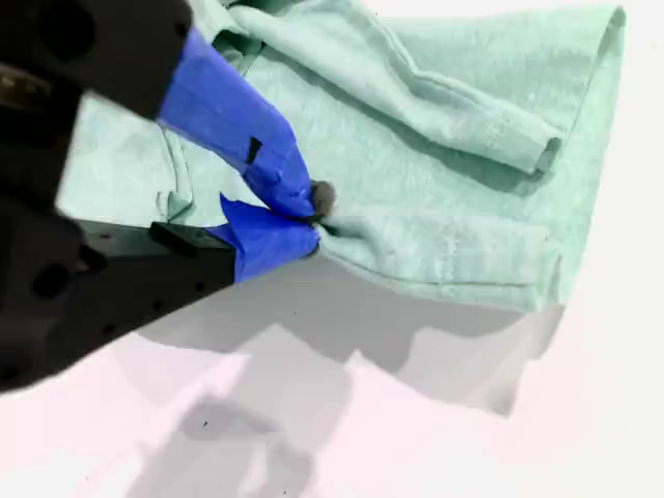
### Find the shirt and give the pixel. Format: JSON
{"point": [446, 155]}

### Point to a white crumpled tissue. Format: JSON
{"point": null}

